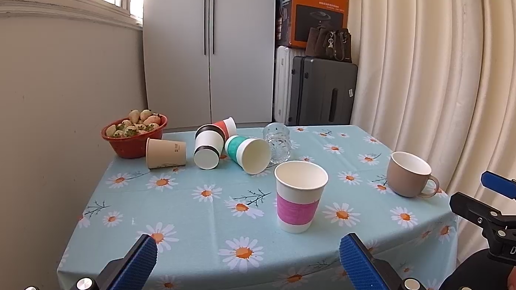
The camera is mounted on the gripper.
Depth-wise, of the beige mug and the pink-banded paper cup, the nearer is the pink-banded paper cup.
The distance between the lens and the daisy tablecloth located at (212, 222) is 35.4 centimetres.
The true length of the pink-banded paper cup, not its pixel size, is 10.6 centimetres.
